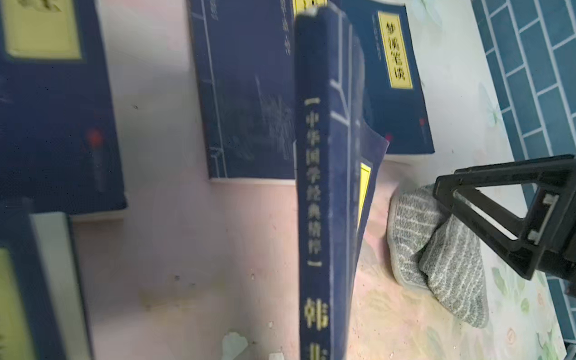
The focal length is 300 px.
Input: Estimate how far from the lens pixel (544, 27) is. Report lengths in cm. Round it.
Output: Looking through the camera, pixel (544, 27) is about 56 cm away.
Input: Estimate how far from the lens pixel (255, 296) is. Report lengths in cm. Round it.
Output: Looking through the camera, pixel (255, 296) is about 21 cm away.
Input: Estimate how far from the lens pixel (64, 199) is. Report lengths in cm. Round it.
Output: Looking through the camera, pixel (64, 199) is about 16 cm away.
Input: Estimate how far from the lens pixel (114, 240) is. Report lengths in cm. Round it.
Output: Looking through the camera, pixel (114, 240) is about 18 cm away.
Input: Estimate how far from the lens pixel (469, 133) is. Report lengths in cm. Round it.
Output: Looking through the camera, pixel (469, 133) is about 47 cm away.
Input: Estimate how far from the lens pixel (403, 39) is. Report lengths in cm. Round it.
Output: Looking through the camera, pixel (403, 39) is about 37 cm away.
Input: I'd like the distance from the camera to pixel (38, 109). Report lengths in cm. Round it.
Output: In this image, the depth of pixel (38, 109) is roughly 17 cm.
